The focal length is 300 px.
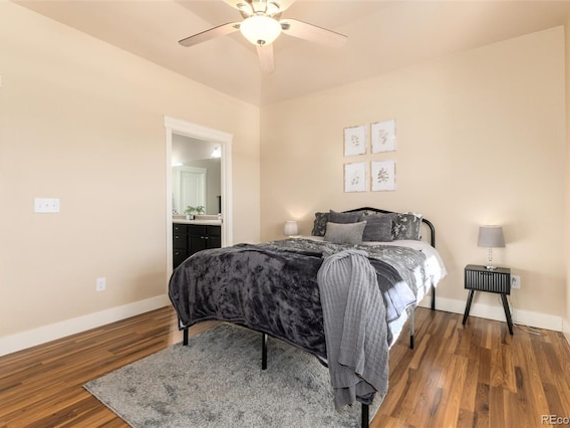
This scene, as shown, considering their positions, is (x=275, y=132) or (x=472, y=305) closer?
(x=472, y=305)

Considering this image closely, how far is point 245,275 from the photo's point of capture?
2.07m

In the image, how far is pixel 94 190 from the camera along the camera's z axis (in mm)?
2951

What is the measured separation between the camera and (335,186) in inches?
165

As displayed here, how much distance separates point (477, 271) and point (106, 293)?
372cm

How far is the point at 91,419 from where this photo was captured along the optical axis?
63.9 inches

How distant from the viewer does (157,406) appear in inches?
67.7

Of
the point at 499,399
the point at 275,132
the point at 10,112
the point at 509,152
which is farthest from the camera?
the point at 275,132

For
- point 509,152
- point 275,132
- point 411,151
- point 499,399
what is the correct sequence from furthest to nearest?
point 275,132
point 411,151
point 509,152
point 499,399

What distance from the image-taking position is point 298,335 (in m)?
1.78

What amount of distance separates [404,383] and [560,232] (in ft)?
7.24

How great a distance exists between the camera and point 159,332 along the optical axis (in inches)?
110

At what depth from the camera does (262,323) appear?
1.97 m

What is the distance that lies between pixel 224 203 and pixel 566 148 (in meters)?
3.95

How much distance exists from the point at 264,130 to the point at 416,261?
11.1ft

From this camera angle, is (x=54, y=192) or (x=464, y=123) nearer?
(x=54, y=192)

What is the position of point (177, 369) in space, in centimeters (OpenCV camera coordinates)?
(-77, 111, 212)

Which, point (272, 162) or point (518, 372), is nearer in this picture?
point (518, 372)

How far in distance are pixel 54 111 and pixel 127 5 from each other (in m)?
1.14

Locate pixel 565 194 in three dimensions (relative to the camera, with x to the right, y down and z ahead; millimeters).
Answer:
(2608, -182, 2748)

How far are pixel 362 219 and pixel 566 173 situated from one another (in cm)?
189

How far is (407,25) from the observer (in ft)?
9.72

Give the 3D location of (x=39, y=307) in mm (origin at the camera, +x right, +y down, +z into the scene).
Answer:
(-2153, 824, 2594)
